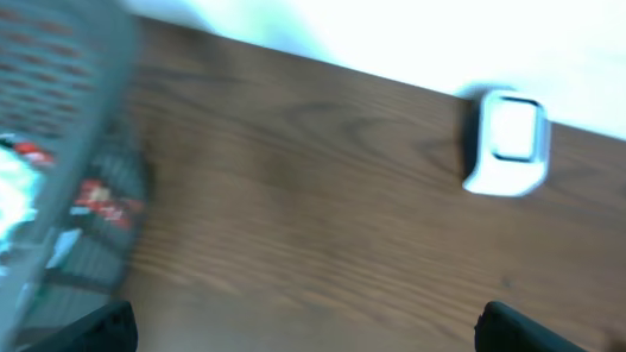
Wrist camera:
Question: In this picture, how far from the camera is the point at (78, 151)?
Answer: Roughly 215 millimetres from the viewpoint.

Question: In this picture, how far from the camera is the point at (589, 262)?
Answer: Roughly 539 millimetres from the viewpoint.

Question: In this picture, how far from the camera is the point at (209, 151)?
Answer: Roughly 506 millimetres from the viewpoint.

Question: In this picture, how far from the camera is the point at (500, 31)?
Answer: Roughly 479 millimetres from the viewpoint.

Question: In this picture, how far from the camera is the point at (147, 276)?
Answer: Roughly 438 millimetres from the viewpoint.

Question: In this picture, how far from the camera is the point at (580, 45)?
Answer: Roughly 478 millimetres from the viewpoint.

